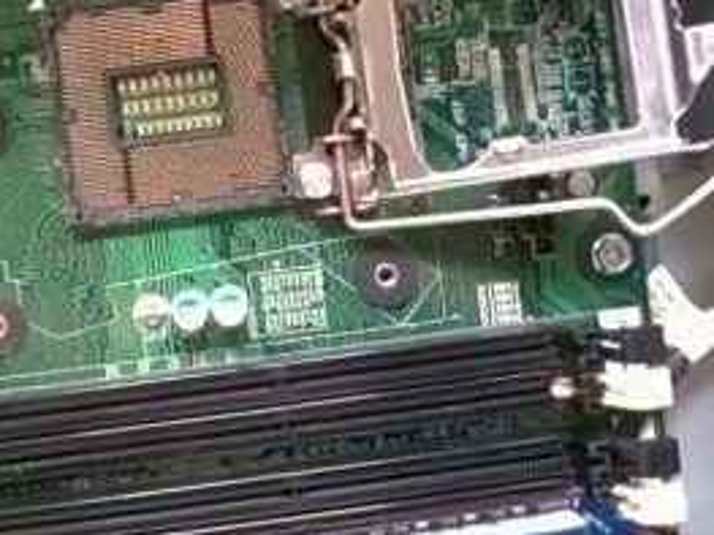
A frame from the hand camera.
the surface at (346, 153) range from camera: 202 millimeters
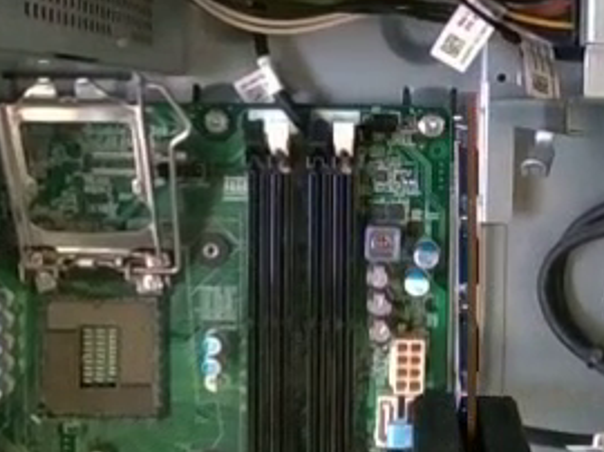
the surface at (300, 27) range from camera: 295 millimeters
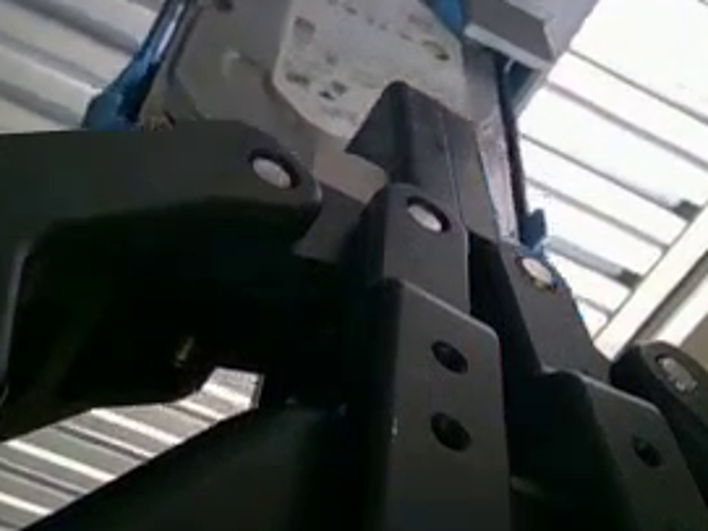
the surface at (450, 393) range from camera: 88 millimeters
